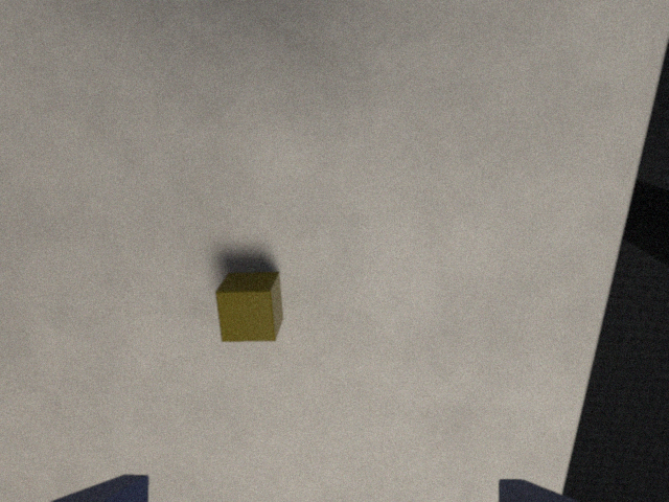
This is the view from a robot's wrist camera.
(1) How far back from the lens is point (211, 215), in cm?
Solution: Roughly 29.2 centimeters.
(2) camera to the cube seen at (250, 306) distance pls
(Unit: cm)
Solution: The camera is 27.5 centimeters from the cube seen at (250, 306).
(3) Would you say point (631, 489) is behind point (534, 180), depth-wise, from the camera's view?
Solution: yes
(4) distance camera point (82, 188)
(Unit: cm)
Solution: Close to 29.2 centimeters.
